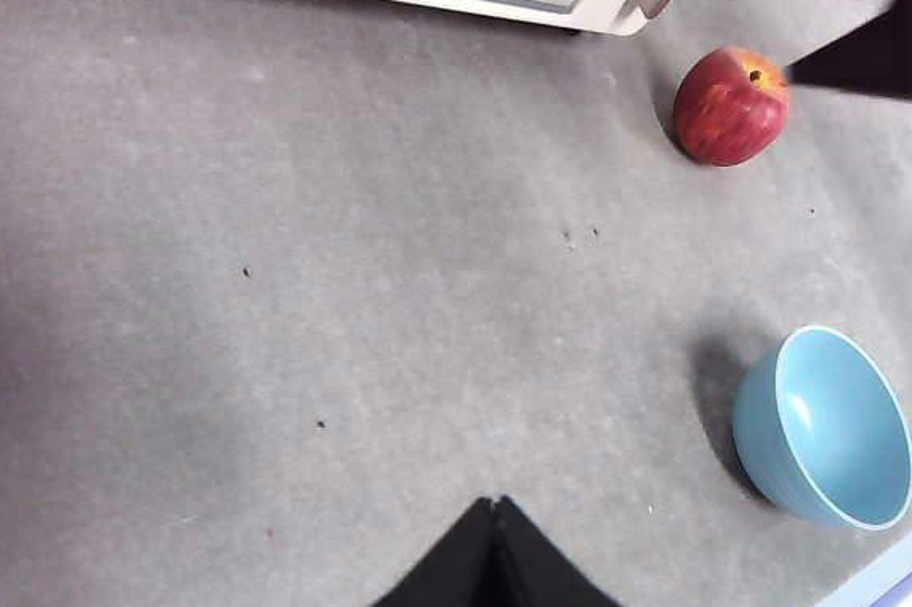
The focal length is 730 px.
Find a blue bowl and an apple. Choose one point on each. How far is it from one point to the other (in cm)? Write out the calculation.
Blue bowl: pixel (821, 430), depth ≈ 48.0 cm
Apple: pixel (731, 104), depth ≈ 48.1 cm
Offset in the image plane ≈ 22.2 cm
Depth offset = 48.1 − 48.0 = 0.1 cm
Distance = √(offset in the image plane² + depth offset²) = √(22.2² + 0.1²) = 22.2 cm
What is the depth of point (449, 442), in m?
0.34
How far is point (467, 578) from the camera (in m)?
0.10
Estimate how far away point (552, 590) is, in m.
0.09
